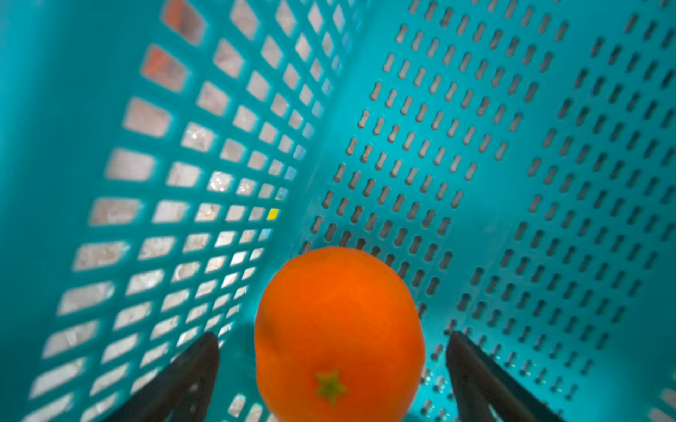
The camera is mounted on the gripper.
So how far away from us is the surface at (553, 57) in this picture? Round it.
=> Approx. 5 in.
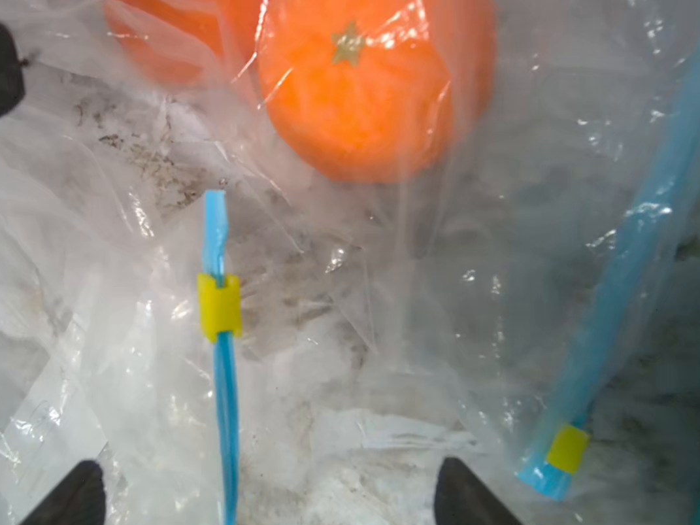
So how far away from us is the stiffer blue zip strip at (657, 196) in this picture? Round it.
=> Approx. 7 in.
